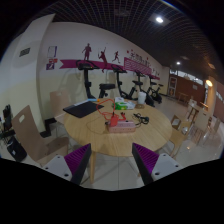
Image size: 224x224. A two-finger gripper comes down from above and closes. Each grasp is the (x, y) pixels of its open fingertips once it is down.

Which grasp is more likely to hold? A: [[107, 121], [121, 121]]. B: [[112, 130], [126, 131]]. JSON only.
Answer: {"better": "A", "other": "too_narrow"}

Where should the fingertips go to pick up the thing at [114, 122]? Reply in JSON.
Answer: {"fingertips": [[108, 119], [120, 119]]}

